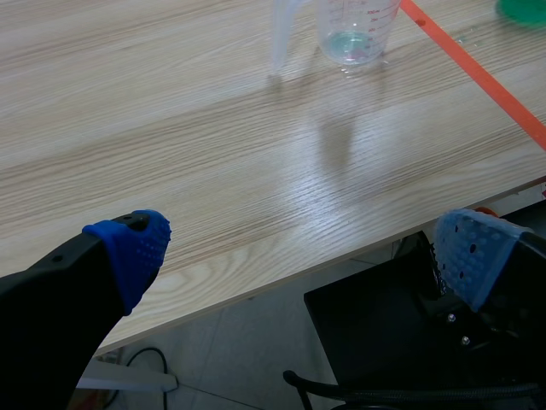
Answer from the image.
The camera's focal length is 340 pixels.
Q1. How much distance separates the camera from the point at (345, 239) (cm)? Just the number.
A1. 26

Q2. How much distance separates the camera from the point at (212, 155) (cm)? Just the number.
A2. 31

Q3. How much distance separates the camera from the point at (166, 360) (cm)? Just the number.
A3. 85

